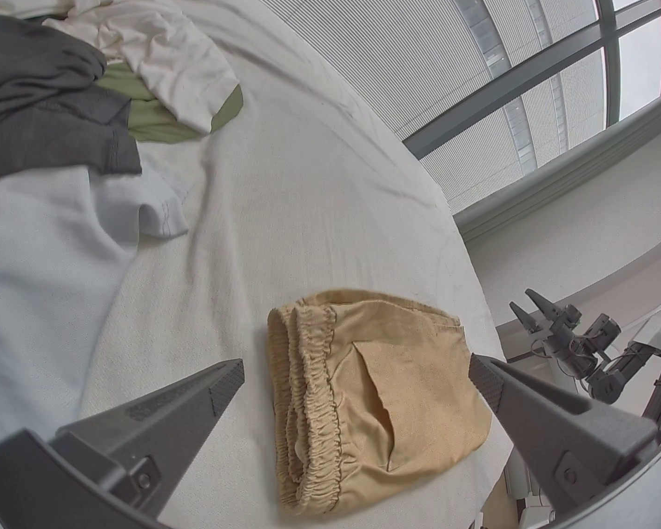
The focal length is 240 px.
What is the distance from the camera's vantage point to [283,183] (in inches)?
11.01

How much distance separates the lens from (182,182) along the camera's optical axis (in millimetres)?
176

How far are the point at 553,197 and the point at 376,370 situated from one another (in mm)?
2176

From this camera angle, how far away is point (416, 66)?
35.67 inches

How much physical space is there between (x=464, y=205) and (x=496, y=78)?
3.158 feet

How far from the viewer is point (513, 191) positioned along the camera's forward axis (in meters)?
1.400

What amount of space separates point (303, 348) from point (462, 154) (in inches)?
63.16

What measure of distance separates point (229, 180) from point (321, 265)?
0.437 feet

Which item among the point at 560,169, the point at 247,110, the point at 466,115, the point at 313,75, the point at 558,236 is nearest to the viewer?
the point at 247,110

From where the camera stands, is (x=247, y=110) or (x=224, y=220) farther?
(x=247, y=110)

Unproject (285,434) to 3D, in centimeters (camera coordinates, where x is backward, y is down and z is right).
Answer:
(-15.8, 12.5, -3.5)

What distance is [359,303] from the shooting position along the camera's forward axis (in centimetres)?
21.7

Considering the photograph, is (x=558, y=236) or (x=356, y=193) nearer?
(x=356, y=193)

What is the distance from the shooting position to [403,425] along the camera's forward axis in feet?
0.656

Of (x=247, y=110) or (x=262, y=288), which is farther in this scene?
(x=247, y=110)

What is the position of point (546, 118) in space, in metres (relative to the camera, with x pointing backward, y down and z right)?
(-1.016, -0.919, 1.392)

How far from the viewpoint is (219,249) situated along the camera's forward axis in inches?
7.41

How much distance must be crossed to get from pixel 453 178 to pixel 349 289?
1.592 m

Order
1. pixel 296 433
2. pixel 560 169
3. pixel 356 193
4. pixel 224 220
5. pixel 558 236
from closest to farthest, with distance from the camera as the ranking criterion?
pixel 296 433
pixel 224 220
pixel 356 193
pixel 560 169
pixel 558 236

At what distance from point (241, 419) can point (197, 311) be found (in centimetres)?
8.1

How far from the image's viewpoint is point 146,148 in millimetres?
162

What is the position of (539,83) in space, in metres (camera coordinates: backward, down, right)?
(-0.791, -0.966, 1.127)

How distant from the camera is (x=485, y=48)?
0.781m
